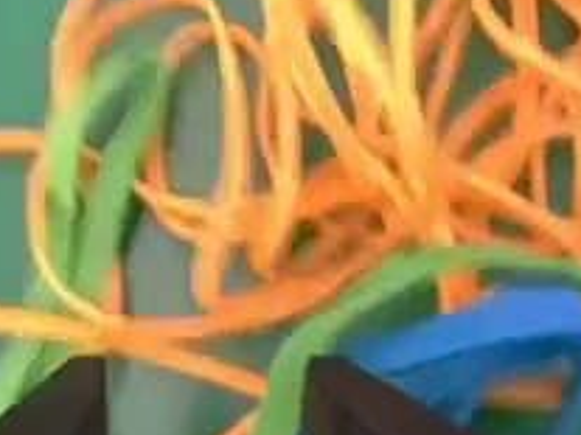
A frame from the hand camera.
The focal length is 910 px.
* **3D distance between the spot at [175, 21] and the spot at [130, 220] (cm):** 3.7
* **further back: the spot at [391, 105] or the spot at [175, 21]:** spot at [175, 21]
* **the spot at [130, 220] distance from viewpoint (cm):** 15.3
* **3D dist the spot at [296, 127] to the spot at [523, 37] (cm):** 3.8
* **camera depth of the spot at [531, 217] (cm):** 13.8
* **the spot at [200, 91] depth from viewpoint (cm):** 15.7
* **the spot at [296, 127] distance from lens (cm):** 14.5
